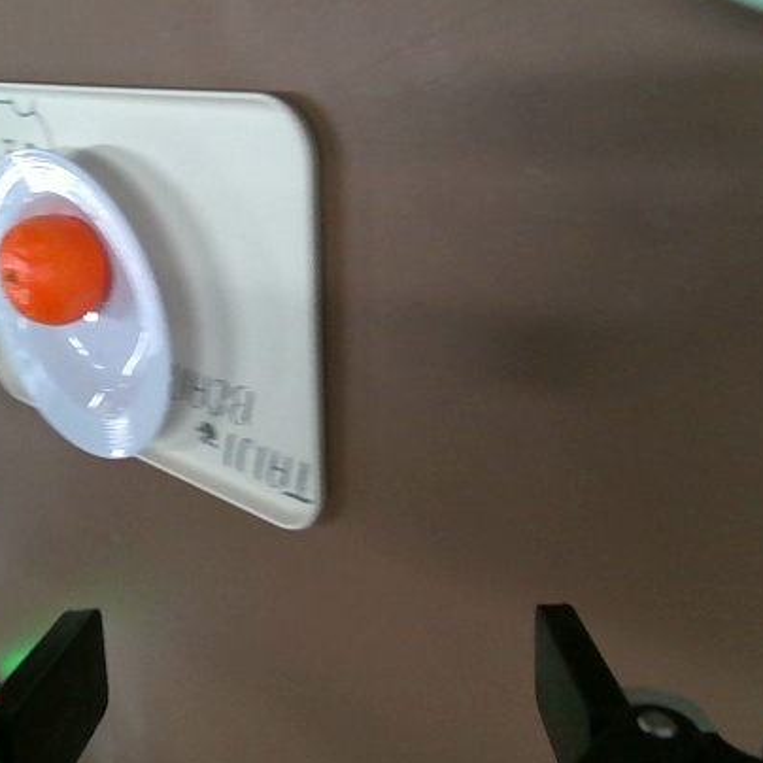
Which border of the image, right or left, is nearer to the plate seen at 95,374? Return JSON.
=> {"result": "left"}
Suppose you trimmed away the left half of the picture. Would most of the orange seen at 53,263 remain? Return JSON.
=> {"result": "no"}
Suppose you trimmed away the left half of the picture. Would most of the plate seen at 95,374 remain? Return JSON.
=> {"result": "no"}
